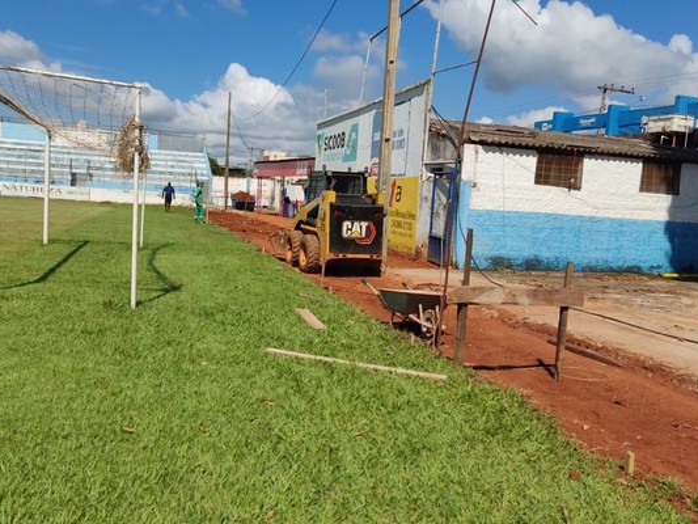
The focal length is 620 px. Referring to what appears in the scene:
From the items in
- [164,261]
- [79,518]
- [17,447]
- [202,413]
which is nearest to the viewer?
[79,518]

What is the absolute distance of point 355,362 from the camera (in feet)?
21.1

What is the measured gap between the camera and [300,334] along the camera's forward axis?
7510mm

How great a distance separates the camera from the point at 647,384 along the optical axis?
6.77m

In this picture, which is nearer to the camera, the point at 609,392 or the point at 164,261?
the point at 609,392

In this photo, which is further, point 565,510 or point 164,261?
point 164,261

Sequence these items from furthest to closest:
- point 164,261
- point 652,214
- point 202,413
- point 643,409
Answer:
point 652,214 > point 164,261 > point 643,409 > point 202,413

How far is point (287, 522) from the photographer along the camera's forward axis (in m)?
3.28

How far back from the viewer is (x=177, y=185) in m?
59.5

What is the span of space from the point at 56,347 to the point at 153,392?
1673 mm

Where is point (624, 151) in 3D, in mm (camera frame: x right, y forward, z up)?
(8059, 18225, 3243)

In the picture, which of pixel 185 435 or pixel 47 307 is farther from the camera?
pixel 47 307

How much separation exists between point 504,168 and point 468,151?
4.27 ft

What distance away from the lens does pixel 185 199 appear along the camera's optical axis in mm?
51887

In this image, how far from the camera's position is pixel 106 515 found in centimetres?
320

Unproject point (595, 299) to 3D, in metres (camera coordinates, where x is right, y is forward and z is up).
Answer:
(5.19, 13.10, -0.79)

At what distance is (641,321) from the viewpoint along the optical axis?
35.0 feet

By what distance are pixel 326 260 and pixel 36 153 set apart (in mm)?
54126

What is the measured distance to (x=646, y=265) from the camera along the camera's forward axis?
63.8ft

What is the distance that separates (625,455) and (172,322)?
5146 millimetres

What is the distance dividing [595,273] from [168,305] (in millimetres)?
14121

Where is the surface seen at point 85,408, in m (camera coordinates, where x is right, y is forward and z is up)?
(-1.94, 4.60, -1.08)

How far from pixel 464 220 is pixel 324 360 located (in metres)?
11.3
